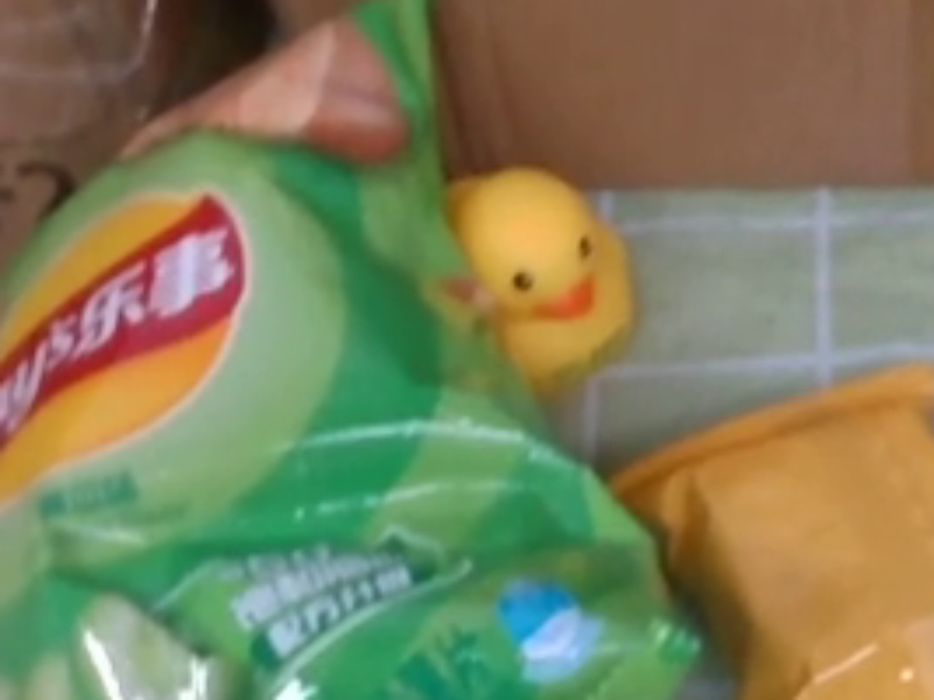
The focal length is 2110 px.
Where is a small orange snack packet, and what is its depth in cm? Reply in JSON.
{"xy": [869, 603], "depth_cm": 36.8}
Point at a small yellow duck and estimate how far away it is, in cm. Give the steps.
Position in the image: (550, 267)
Opposite edges: (509, 170), (594, 370)
Apparent size = √((594 - 509)² + (370 - 170)²) = 217 px
Actual size ≈ 4.3 cm
Depth = focal length × actual size / apparent size = 2110 × 4.3 / 217 = 41.8 cm
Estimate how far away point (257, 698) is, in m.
0.325
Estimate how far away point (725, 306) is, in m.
0.445
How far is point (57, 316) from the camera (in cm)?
36.1
